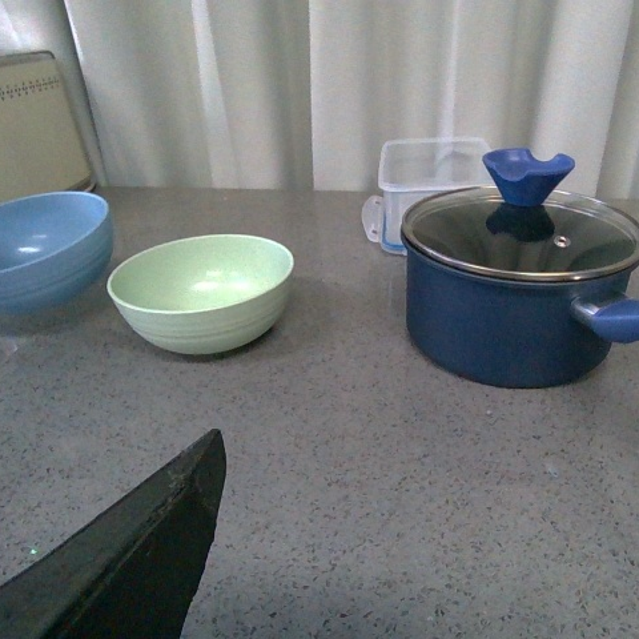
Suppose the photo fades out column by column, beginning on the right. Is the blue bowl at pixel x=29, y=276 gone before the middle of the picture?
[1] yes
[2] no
[2]
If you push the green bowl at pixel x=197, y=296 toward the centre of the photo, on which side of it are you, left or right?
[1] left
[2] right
[1]
